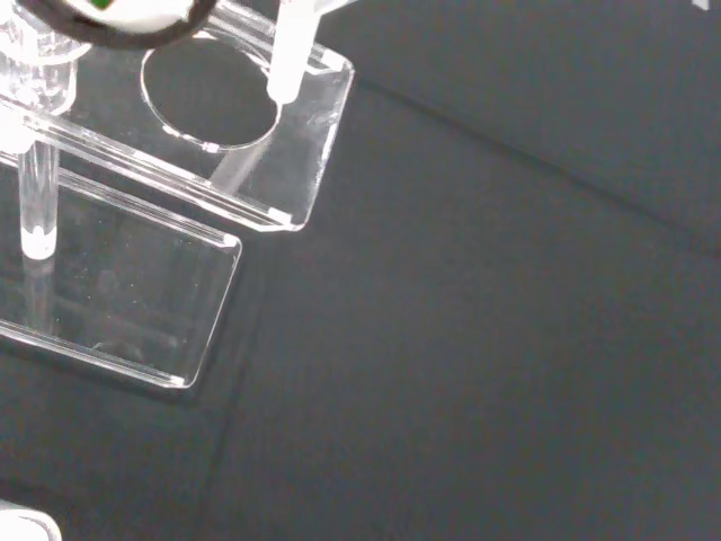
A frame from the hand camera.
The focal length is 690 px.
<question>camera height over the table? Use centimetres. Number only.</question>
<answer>37.3</answer>
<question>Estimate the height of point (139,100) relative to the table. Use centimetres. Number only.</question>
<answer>18.7</answer>
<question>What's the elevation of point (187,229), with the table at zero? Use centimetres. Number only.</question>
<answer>0.0</answer>
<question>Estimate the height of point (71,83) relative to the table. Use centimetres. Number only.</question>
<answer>18.5</answer>
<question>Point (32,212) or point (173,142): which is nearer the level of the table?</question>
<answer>point (32,212)</answer>
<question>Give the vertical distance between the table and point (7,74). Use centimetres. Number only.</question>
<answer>18.4</answer>
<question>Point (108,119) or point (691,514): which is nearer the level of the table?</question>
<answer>point (691,514)</answer>
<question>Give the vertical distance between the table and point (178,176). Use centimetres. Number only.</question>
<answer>18.6</answer>
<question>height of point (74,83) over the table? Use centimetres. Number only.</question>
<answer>18.5</answer>
